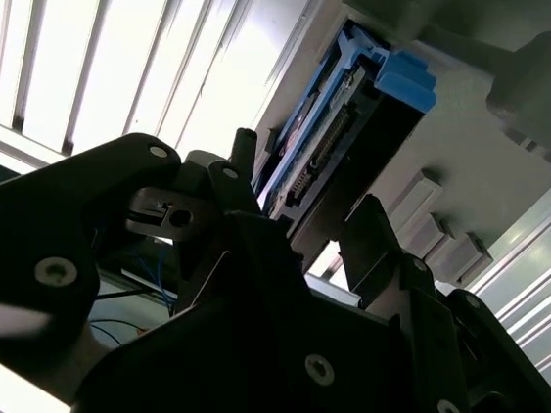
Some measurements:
- closer to viewer the spot at pixel (496,198) vs the spot at pixel (353,193): spot at pixel (353,193)
- the spot at pixel (183,180) camera range (cm): 10.9
- distance camera to the spot at pixel (473,334) (cm): 10.6
- the spot at pixel (522,223) depth (from camera) (cm): 30.0
- the spot at pixel (78,218) depth (from camera) (cm): 7.5
